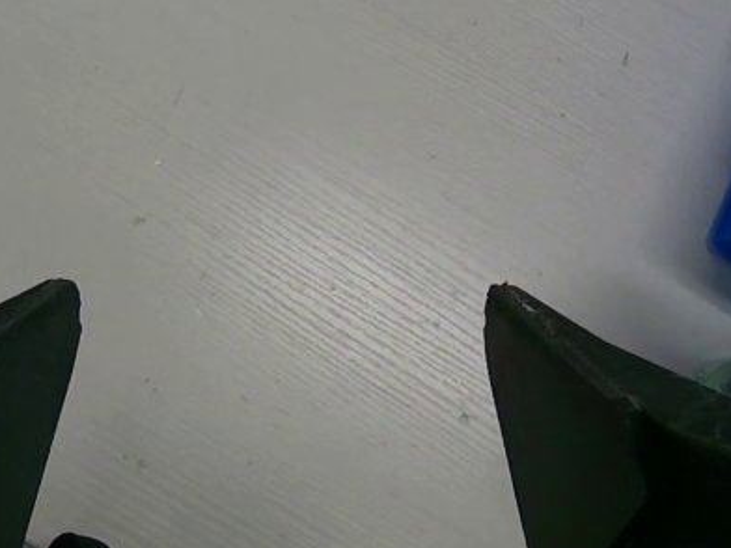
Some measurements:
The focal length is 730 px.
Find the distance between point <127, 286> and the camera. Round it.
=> approx. 31 centimetres
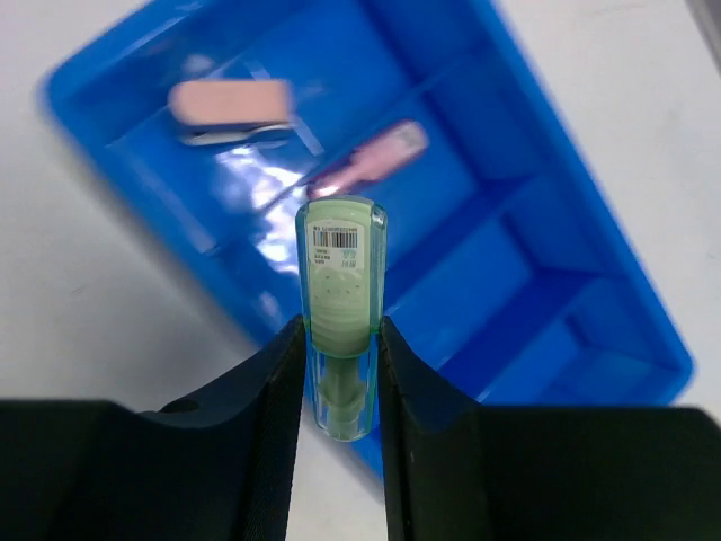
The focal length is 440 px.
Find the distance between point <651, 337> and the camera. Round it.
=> approx. 28 centimetres
